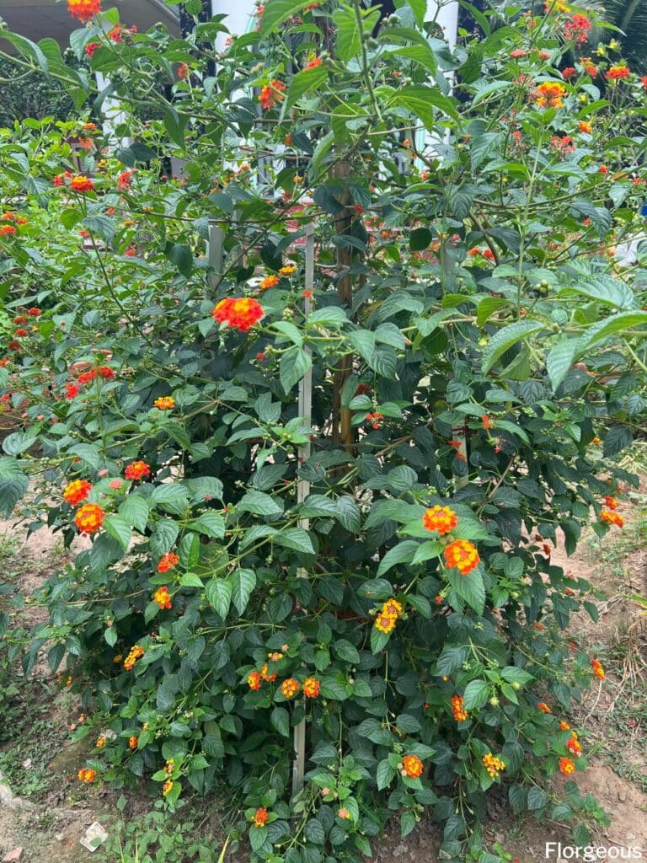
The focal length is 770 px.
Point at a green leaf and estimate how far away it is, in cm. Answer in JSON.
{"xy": [507, 340], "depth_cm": 71.6}
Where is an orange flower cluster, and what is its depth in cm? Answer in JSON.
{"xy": [238, 313], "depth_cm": 86.0}
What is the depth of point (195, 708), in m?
1.104
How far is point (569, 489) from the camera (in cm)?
114.1
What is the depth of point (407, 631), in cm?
117.8
